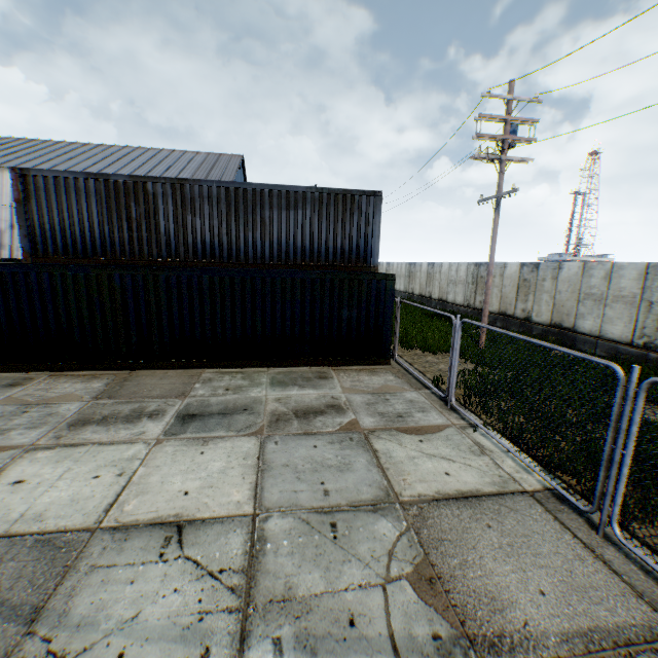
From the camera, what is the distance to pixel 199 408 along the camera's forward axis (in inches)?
290

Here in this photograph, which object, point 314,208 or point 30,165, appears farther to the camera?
point 30,165

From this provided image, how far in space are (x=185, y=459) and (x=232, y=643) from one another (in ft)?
10.2

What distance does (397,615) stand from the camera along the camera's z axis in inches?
123

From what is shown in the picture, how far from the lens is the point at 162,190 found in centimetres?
1124

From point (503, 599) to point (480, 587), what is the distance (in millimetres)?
212

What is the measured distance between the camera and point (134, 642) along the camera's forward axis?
285cm

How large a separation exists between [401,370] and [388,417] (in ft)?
11.4

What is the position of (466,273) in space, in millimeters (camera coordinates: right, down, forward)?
(9243, -3704, 22156)

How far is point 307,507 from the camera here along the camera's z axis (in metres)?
4.48

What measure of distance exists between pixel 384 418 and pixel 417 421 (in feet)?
2.38

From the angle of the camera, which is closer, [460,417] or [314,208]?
[460,417]

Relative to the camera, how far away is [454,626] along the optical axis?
3.05 metres

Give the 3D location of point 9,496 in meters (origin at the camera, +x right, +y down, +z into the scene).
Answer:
(-4.40, 2.30, 4.53)

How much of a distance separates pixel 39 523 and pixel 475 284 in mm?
22061

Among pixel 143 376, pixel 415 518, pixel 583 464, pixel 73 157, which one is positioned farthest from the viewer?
pixel 73 157

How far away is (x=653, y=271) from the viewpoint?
1111 centimetres

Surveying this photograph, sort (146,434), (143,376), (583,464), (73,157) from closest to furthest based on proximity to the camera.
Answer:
(583,464) → (146,434) → (143,376) → (73,157)

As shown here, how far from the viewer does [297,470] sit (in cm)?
528

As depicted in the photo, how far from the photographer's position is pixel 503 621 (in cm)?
310

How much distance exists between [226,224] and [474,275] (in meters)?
16.1

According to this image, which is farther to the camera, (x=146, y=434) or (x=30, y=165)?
(x=30, y=165)

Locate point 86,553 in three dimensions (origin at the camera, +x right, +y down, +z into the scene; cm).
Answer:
(-271, 252, 369)
